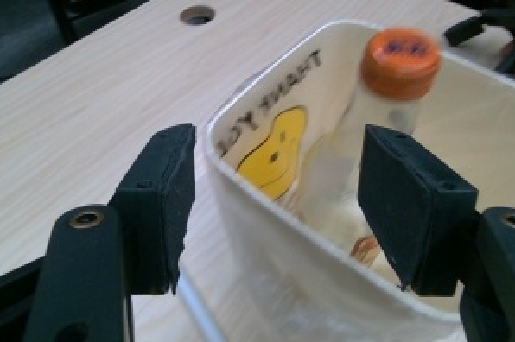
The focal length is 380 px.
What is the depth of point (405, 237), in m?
0.08
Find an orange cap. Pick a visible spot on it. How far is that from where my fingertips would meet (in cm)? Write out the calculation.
Where the fingertips would meet: at (281, 157), depth: about 11.2 cm
Orange cap: at (401, 61), depth: about 13.4 cm
Ahead = object depth - fingertip depth = 13.4 - 11.2 = 2.2 cm
Right of the fingertips: about 4.5 cm
Down from the fingertips: about -3.3 cm
Total distance = sqrt(ahead^2 + right^2 + down^2) = sqrt(2.2^2 + 4.5^2 + (-3.3)^2) = 6.0 cm
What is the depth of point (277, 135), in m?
0.27
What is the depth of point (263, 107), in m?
0.24
